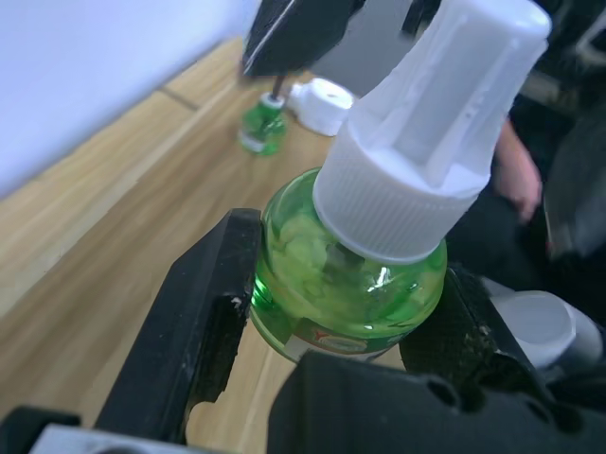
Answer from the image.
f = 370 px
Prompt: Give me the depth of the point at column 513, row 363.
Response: Depth: 6.4 cm.

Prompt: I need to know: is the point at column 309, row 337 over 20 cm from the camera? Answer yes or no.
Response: No

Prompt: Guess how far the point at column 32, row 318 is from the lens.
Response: It's about 23.3 cm away.

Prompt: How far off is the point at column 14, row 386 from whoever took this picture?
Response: I'd say 21.2 cm.

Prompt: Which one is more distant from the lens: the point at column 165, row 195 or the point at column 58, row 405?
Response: the point at column 165, row 195

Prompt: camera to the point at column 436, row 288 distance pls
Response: 7.4 cm.

